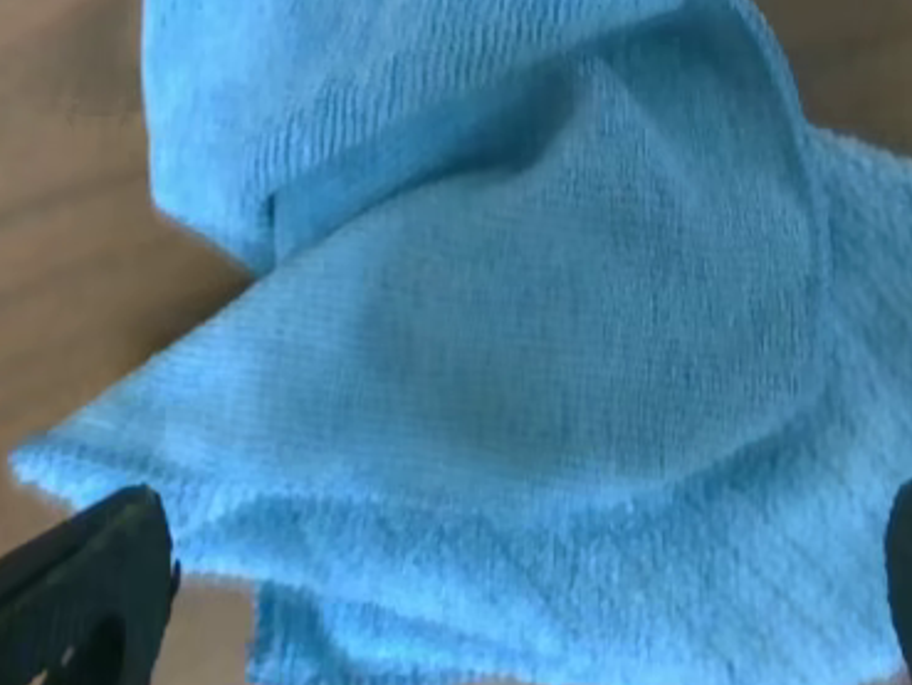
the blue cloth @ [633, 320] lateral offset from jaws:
right by 0.8 in
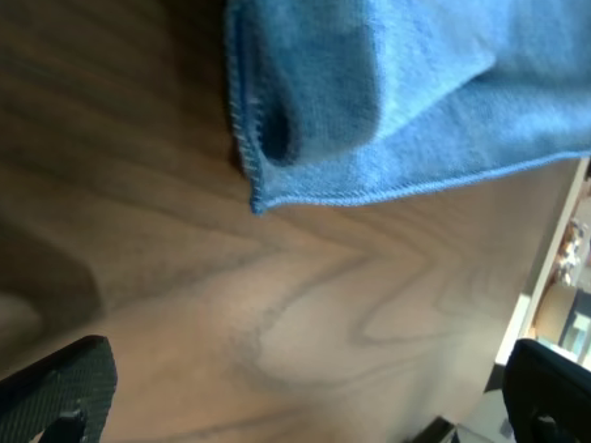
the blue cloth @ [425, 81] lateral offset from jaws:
right by 1.7 in
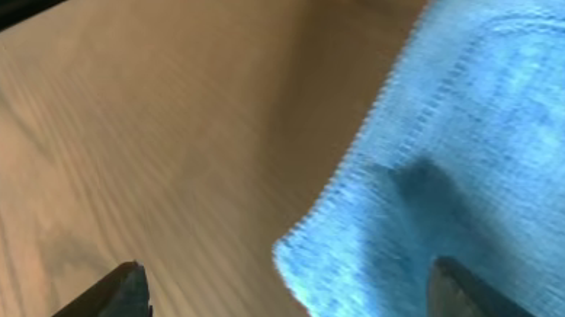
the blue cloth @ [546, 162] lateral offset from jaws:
right by 2.8 in
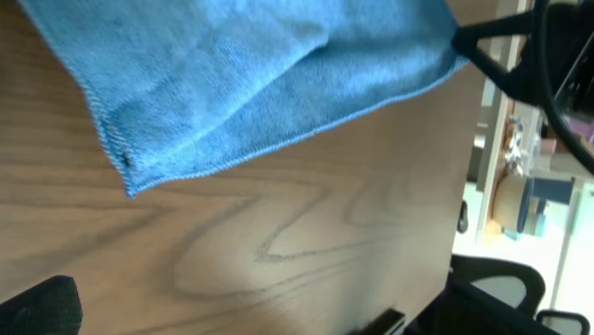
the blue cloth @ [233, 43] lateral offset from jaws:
left by 0.4 in
